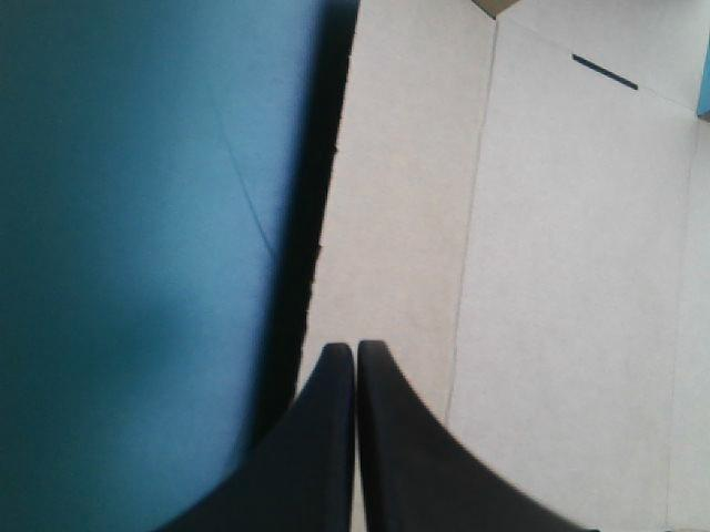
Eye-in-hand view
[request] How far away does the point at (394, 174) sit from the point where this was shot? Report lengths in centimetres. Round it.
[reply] 28
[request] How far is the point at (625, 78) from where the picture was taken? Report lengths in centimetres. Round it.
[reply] 36
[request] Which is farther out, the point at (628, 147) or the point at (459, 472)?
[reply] point at (628, 147)
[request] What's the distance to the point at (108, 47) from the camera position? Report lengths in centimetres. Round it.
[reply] 23
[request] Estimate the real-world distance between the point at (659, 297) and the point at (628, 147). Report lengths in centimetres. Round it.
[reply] 10
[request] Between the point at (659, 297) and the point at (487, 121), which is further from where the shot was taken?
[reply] point at (659, 297)
